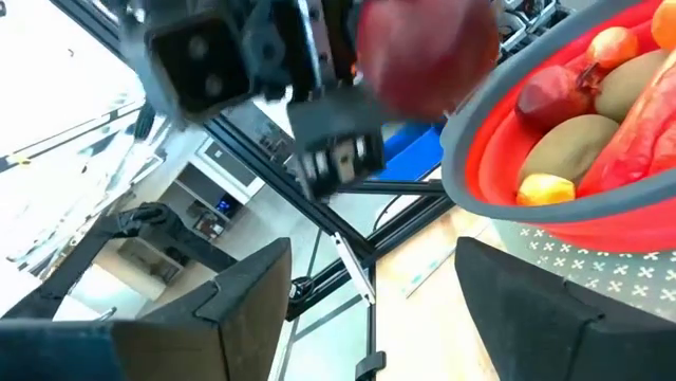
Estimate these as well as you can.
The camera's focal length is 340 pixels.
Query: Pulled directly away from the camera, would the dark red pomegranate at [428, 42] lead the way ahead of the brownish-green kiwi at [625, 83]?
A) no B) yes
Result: A
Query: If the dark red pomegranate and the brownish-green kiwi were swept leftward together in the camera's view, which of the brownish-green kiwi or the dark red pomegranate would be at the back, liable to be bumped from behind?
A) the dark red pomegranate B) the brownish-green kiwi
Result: B
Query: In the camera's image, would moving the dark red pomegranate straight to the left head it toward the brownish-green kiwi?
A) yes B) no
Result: B
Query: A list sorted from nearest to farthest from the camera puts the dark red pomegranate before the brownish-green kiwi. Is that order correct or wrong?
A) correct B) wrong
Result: A
